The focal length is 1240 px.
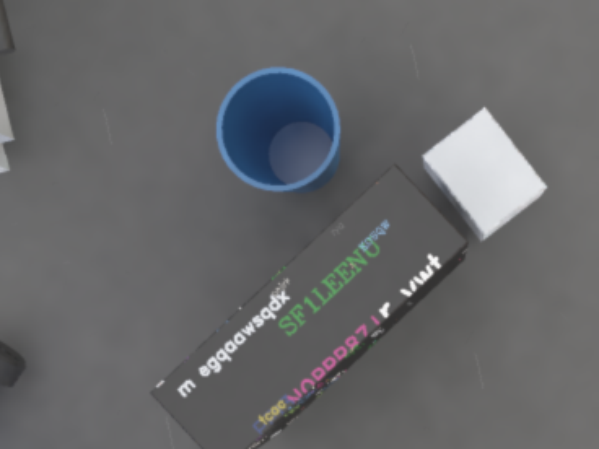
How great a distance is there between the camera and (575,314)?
0.781m

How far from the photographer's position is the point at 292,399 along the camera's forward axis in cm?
60.4

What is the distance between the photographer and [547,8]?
798mm

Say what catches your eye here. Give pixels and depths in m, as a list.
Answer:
- cup [280,130]: 0.809 m

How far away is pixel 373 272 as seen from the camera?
60.4cm

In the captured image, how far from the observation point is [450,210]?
0.796 m

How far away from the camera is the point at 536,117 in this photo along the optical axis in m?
0.794

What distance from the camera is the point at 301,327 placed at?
60.6 centimetres
